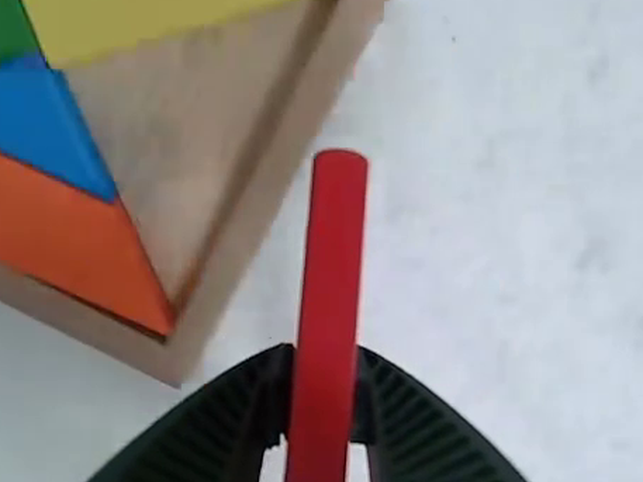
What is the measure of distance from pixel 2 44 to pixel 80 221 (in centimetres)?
4.1

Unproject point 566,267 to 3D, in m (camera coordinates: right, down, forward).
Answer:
(0.062, 0.007, 0.158)

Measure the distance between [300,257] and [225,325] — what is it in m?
0.028

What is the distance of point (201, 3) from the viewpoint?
13.9 cm

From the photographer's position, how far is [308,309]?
0.374 feet

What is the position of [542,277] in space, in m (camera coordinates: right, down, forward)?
(0.056, 0.009, 0.159)

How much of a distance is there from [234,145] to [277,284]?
0.037 meters

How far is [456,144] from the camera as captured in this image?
15.1cm

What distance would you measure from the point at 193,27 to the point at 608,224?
10.8 cm

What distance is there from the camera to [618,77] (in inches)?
5.67

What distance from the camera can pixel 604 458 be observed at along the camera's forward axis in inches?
6.79

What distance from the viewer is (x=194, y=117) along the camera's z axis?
0.150 m

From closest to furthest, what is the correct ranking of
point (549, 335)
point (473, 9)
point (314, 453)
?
point (314, 453) → point (473, 9) → point (549, 335)

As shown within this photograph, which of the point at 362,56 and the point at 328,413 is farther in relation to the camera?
the point at 362,56

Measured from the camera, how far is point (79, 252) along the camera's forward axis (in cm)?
15.7

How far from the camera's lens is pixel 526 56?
0.472ft

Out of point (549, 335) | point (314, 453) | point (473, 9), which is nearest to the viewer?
point (314, 453)

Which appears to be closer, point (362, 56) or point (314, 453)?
point (314, 453)

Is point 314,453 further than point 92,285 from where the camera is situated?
No

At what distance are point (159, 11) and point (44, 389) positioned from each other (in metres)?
0.105

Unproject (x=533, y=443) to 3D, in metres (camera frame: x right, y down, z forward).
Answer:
(0.059, 0.057, 0.172)

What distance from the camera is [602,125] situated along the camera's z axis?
0.483 ft

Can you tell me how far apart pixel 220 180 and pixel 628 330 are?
111mm
